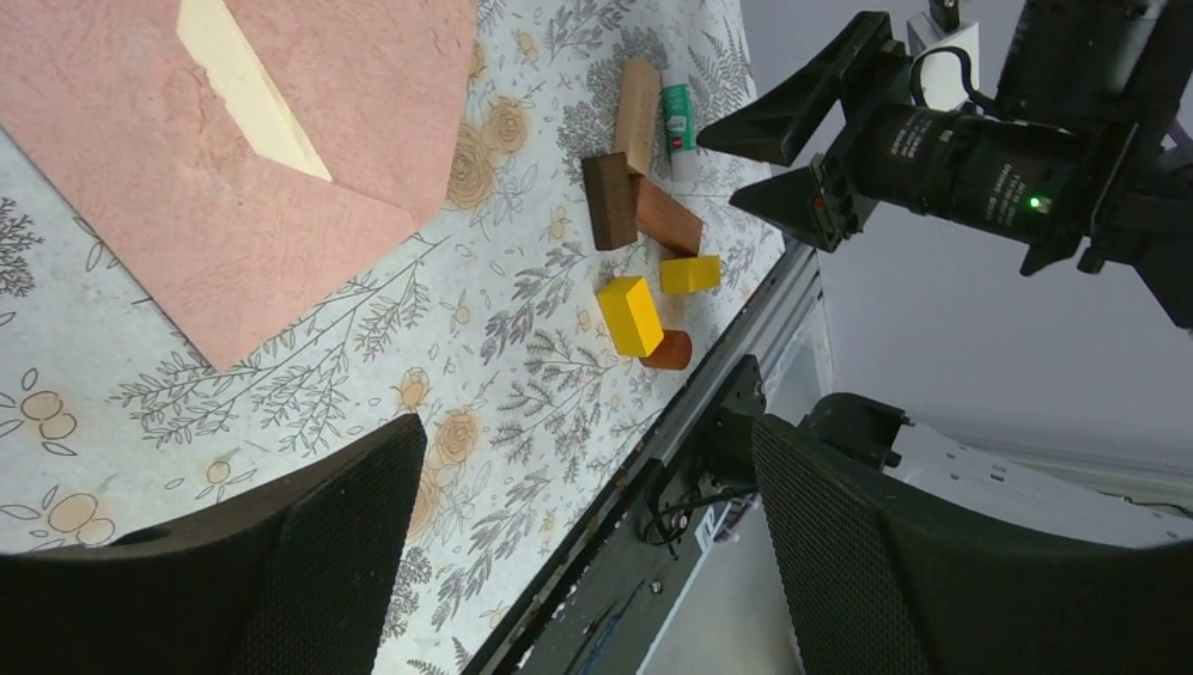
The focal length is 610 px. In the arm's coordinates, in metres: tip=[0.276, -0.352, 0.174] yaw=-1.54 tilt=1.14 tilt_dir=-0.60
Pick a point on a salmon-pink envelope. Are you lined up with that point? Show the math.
Salmon-pink envelope: at (138, 116)
Where the gripper would land if it went straight down: (284, 378)
Error right in the image ≈ -0.049 m
Error up in the image ≈ 0.094 m
Image right, in the arm's axes = (cos(yaw), sin(yaw)) = (cos(-1.54), sin(-1.54)) = (0.031, -1.000)
Image up, in the arm's axes = (-sin(yaw), cos(yaw)) = (1.000, 0.031)
Move = error right · image right + error up · image up = -0.049 · (0.031, -1.000) + 0.094 · (1.000, 0.031) = (0.092, 0.052) m
Goal = tip + move = (0.276, -0.352) + (0.092, 0.052) = (0.368, -0.300) m
Length of the move = √(0.092² + 0.052²) = 0.106 m
Lined up (within 0.02 m)? 0.106 ≥ 0.02, so no
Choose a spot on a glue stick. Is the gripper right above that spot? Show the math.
Glue stick: at (677, 92)
Where the gripper would land if it went straight down: (284, 378)
Error right in the image ≈ 0.277 m
Error up in the image ≈ 0.192 m
Image right, in the arm's axes = (cos(yaw), sin(yaw)) = (cos(-1.54), sin(-1.54)) = (0.031, -1.000)
Image up, in the arm's axes = (-sin(yaw), cos(yaw)) = (1.000, 0.031)
Move = error right · image right + error up · image up = 0.277 · (0.031, -1.000) + 0.192 · (1.000, 0.031) = (0.201, -0.271) m
Goal = tip + move = (0.276, -0.352) + (0.201, -0.271) = (0.477, -0.623) m
Length of the move = √(0.201² + (-0.271)²) = 0.337 m
Lined up (within 0.02 m)? 0.337 ≥ 0.02, so no
